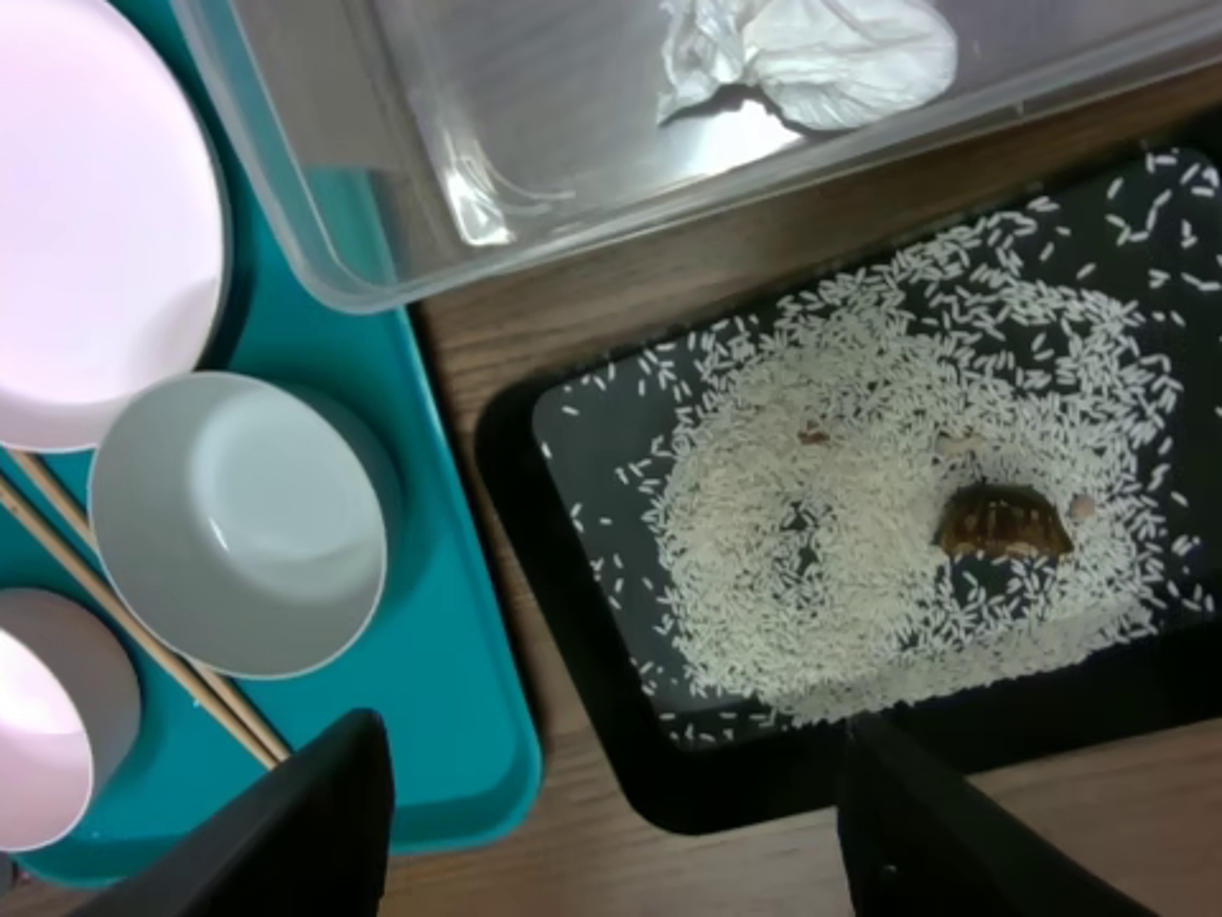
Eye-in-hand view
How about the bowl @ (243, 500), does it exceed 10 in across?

no

